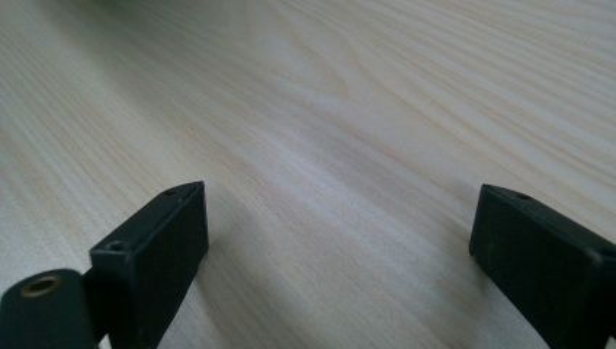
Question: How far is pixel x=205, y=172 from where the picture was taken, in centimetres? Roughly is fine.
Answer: 11 centimetres

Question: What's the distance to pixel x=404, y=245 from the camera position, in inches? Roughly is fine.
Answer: 4 inches

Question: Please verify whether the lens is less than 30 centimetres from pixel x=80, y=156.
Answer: yep

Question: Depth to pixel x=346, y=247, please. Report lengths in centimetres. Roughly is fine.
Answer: 10 centimetres

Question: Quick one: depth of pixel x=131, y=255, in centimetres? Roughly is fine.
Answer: 6 centimetres

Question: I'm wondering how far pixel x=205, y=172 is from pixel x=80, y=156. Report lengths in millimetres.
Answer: 49 millimetres

